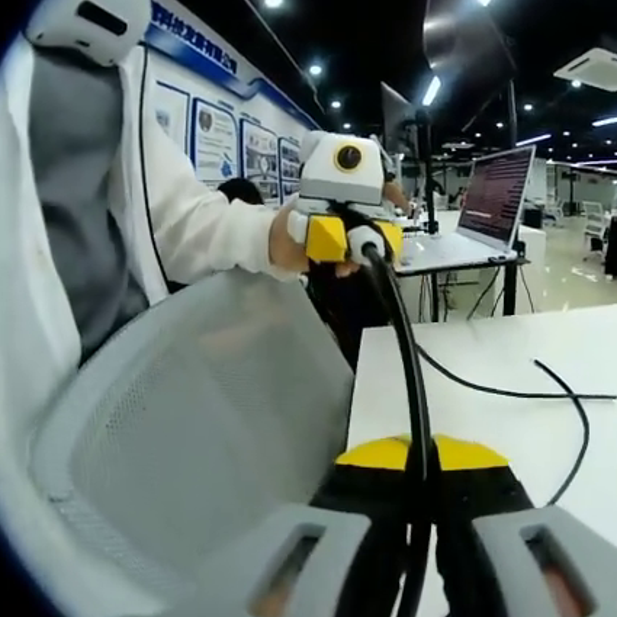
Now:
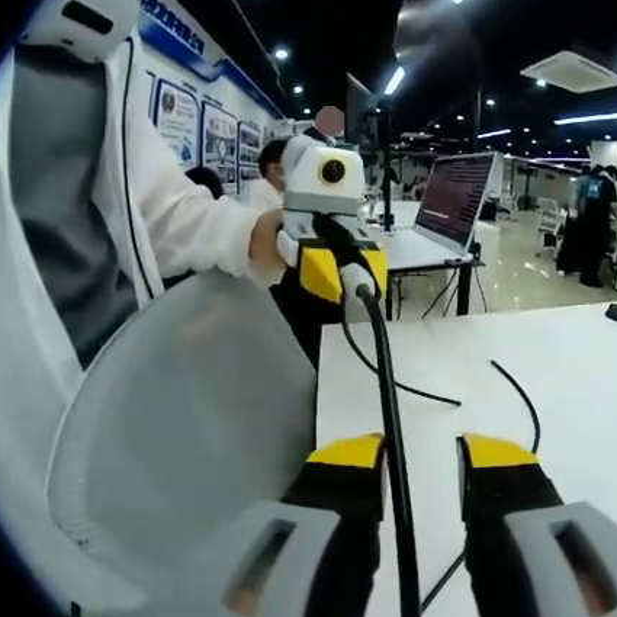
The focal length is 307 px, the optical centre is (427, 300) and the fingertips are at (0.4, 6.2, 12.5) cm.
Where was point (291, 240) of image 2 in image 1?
[300, 215]
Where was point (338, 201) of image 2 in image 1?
[356, 188]
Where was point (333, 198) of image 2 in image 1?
[350, 185]
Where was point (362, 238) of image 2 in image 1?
[377, 216]
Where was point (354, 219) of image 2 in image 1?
[376, 208]
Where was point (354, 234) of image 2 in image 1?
[370, 214]
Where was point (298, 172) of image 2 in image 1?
[313, 159]
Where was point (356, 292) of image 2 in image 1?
[362, 251]
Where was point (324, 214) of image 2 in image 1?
[341, 202]
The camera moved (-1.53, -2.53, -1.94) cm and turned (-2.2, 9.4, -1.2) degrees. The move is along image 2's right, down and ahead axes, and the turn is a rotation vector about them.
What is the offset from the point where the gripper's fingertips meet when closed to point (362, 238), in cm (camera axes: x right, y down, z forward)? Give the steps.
Match in image 1: (377, 216)
Lens distortion: small
Corrected for the turn = (377, 216) rotated by (2.2, -9.4, 1.2) degrees = (324, 198)
Disparity in y = 198 - 238 = -40 px
Pixels from centre = 198 - 300 = -102 px
Depth = (focal length × move down - pixels from centre × move ahead) / disparity = (307 × (-2.53) - (-102) × (-1.94)) / (-40) = (-776.71 - 197.88) / (-40) = -974.59 / (-40) = 24.4 cm
Right of the camera ≈ -5.3 cm
Down from the camera ≈ -5.1 cm
From the fingertips = (right, down, depth) - fingertips = (-5.3, -5.1, 24.4) - (0.4, 6.2, 12.5) = (-5.7, -11.3, 11.9) cm
Between the fingers? no
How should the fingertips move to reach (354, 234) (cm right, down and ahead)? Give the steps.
Match in image 1: (370, 214)
Lens distortion: small
Corrected for the turn = (370, 214) rotated by (2.2, -9.4, 1.2) degrees = (317, 195)
Disparity in y = 195 - 234 = -39 px
Pixels from centre = 195 - 300 = -105 px
Depth = (focal length × move down - pixels from centre × move ahead) / disparity = (307 × (-2.53) - (-105) × (-1.94)) / (-39) = (-776.71 - 203.7) / (-39) = -980.41 / (-39) = 25.1 cm
Right of the camera ≈ -6.2 cm
Down from the camera ≈ -5.7 cm
From the fingertips = (right, down, depth) - fingertips = (-6.2, -5.7, 25.1) - (0.4, 6.2, 12.5) = (-6.6, -11.9, 12.6) cm
Between the fingers? no
